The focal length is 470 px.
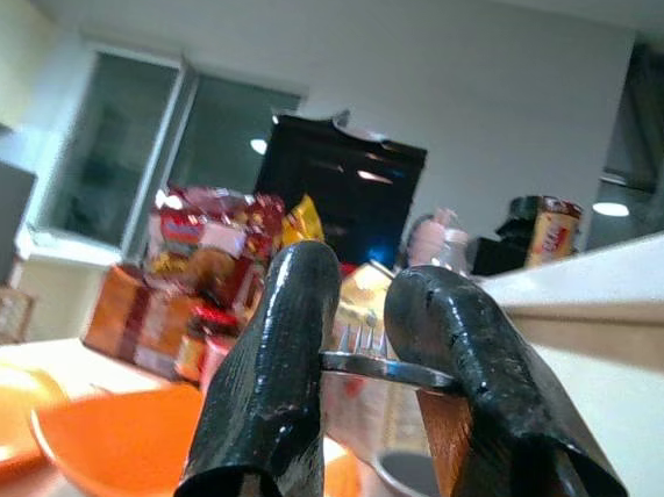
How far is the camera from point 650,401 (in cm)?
27.0

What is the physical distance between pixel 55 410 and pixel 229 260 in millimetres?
365

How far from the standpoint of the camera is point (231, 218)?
2.135 feet

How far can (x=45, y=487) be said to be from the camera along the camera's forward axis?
0.949 ft

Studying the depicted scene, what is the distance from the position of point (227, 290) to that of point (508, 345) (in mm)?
583

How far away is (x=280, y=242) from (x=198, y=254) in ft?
0.370

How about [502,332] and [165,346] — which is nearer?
[502,332]

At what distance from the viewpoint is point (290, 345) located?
0.063 meters

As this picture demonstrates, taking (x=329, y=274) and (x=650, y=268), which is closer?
(x=329, y=274)

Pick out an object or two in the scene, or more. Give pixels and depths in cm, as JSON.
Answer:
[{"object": "metal fork", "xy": [388, 371], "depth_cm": 6.4}]

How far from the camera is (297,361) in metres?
0.061

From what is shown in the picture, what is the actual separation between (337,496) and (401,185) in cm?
59.1

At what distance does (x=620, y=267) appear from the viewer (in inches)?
10.79

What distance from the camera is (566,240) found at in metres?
0.634

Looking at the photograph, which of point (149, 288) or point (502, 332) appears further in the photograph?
point (149, 288)

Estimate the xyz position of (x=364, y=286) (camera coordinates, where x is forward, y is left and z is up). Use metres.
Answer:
(0.601, -0.042, -0.048)

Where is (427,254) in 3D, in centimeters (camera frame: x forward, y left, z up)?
(76.7, -15.6, -1.0)

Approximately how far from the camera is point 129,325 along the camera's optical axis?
0.627 metres
